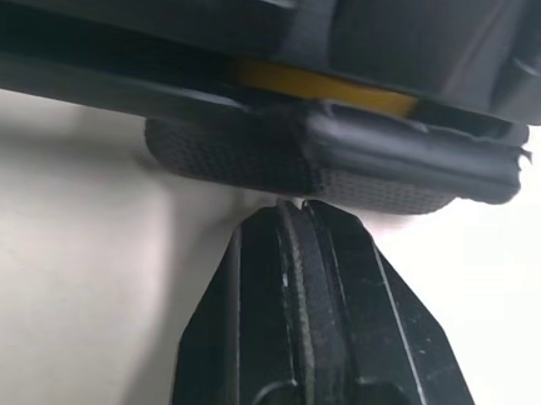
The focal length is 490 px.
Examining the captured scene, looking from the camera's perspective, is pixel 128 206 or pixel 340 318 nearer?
pixel 340 318

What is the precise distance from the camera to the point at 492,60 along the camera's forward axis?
59mm

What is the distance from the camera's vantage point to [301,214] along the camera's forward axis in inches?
2.78

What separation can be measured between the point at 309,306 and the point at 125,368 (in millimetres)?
36

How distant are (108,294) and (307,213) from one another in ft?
0.126

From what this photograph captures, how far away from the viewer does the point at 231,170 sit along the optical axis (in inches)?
3.47

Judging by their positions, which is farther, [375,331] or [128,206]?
[128,206]

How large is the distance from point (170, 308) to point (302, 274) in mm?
32

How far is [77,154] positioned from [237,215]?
3.3cm

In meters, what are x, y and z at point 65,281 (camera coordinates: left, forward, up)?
(0.035, 0.084, -0.013)

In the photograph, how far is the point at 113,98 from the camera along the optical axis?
2.62 inches

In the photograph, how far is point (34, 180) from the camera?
3.53 inches

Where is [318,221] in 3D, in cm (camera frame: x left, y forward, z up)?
(-0.7, 6.9, -0.3)

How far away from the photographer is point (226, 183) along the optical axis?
9.3 cm

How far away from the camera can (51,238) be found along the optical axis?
0.086 meters

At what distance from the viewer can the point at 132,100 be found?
67mm

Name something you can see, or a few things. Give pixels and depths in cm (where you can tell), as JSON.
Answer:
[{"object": "latch", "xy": [363, 173]}, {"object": "thin yellow strip", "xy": [321, 86], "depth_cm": 6.4}]
